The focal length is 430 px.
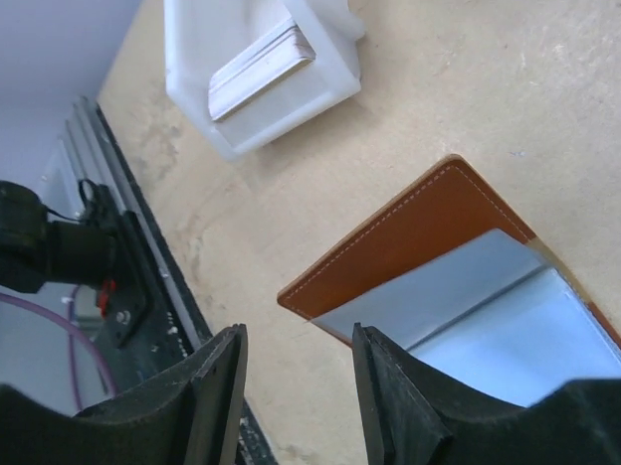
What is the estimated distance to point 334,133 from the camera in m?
0.297

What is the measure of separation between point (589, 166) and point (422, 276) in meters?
0.091

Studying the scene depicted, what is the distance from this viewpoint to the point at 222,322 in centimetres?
34.3

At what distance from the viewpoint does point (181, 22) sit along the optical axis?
1.039 ft

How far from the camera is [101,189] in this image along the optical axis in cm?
50.4

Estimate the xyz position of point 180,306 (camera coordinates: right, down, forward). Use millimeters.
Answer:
(-117, 67, 386)

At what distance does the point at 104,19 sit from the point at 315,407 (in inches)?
22.21

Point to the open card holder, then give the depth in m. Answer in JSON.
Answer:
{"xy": [414, 241], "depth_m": 0.179}

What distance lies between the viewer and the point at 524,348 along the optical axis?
0.194 meters

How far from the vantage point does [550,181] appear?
0.668ft

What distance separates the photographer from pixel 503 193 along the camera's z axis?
0.711 feet

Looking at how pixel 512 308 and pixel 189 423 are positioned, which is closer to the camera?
pixel 189 423

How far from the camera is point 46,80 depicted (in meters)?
0.588

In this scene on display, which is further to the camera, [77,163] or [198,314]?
[77,163]

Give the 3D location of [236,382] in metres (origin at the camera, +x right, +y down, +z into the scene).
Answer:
(-0.018, 0.036, 0.104)

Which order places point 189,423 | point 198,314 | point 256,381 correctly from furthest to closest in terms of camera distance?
point 198,314 > point 256,381 > point 189,423

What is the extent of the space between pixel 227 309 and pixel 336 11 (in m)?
0.228

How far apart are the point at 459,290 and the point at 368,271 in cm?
4.6
